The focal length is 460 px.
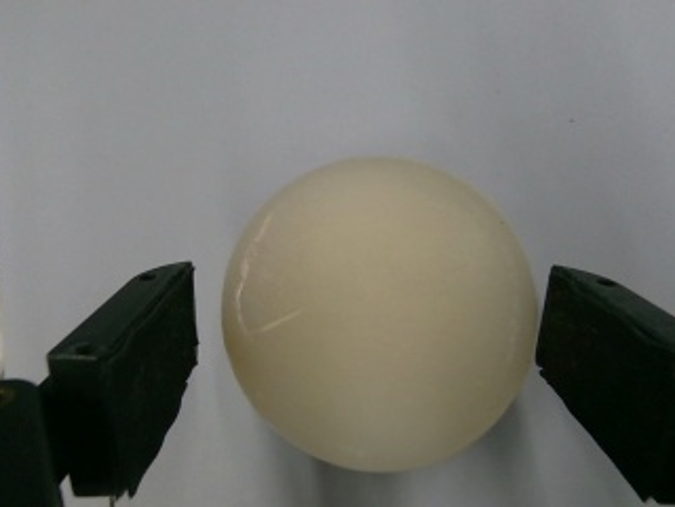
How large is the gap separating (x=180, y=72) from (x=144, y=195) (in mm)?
40

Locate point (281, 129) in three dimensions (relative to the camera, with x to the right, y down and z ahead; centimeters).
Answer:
(-1.6, -3.6, 13.3)

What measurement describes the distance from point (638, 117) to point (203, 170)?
12.2 cm

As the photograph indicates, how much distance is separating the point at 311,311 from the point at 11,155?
0.116 metres

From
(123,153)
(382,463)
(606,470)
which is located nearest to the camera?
(382,463)

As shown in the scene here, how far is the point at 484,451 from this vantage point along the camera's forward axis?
0.115m

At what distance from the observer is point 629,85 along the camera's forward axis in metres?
0.129

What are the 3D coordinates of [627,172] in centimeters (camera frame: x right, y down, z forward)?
(7.7, -2.2, 12.4)

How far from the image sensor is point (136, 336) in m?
0.059

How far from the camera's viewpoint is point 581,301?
81mm

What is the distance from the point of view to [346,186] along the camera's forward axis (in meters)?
0.095

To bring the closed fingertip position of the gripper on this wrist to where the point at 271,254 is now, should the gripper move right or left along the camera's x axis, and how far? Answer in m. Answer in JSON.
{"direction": "left", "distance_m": 0.018}

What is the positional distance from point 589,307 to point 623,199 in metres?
0.060

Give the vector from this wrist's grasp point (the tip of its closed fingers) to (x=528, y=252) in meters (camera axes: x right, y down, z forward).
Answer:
(0.045, -0.009, 0.010)

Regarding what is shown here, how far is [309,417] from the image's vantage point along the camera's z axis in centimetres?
8.4

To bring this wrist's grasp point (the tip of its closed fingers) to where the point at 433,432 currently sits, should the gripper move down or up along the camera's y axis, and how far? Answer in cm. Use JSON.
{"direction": "down", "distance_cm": 2.3}

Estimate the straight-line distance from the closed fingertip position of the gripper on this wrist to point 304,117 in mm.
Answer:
55

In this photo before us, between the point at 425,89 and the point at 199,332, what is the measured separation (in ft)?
0.307

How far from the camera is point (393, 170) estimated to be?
9.6 centimetres

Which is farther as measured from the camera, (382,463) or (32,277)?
(32,277)

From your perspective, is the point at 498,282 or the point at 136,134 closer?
the point at 498,282

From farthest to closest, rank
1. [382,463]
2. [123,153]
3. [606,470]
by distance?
[123,153], [606,470], [382,463]

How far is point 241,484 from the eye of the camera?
0.117 metres

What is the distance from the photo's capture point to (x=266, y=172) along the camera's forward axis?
13.1cm

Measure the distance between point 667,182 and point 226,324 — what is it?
11.9cm

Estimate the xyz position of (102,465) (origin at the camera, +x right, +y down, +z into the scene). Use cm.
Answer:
(-2.9, 2.6, 5.4)

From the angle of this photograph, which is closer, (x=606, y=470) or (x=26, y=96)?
(x=606, y=470)
